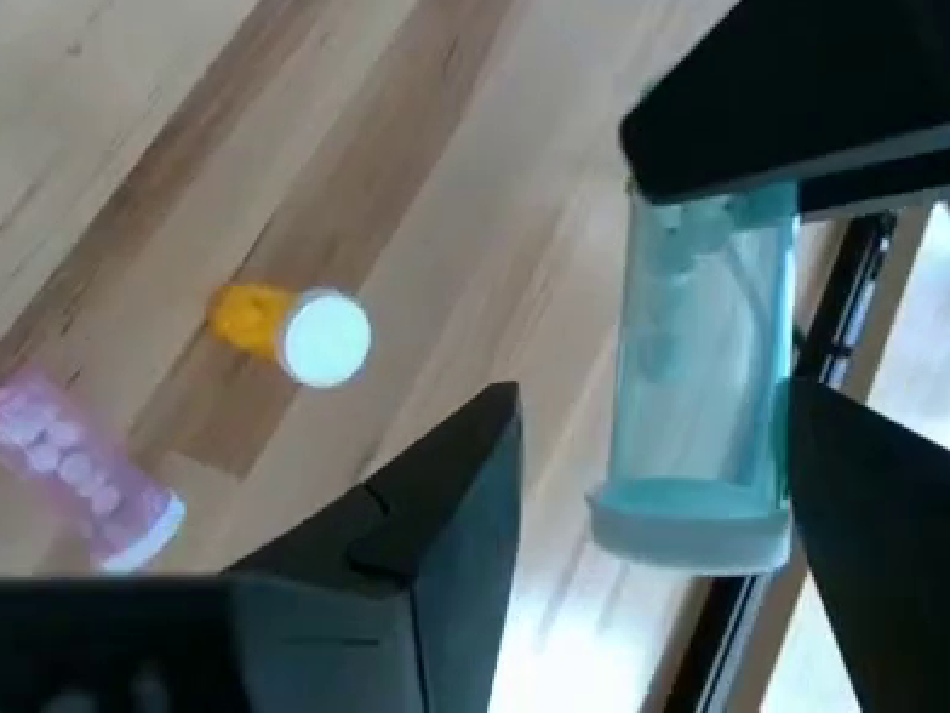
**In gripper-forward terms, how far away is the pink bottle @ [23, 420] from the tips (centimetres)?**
9.4 centimetres.

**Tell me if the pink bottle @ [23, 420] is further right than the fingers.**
No.

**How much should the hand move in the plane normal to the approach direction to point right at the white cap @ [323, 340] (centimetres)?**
Left: 8.6 centimetres and down: 3.9 centimetres.

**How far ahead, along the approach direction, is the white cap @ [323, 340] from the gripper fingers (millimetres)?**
106 millimetres.

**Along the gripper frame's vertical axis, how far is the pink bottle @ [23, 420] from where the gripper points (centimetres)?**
Down: 5.9 centimetres.

